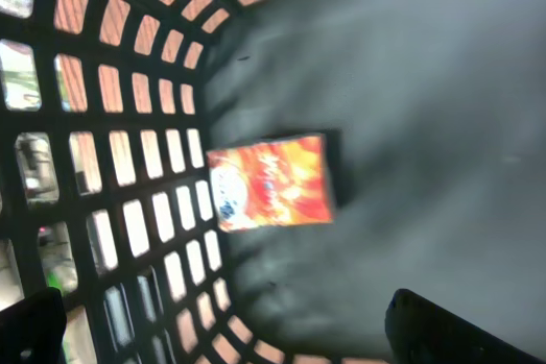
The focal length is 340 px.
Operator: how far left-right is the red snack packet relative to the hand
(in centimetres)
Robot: 2.9 cm to the right
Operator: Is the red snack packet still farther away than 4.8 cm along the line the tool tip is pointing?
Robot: yes
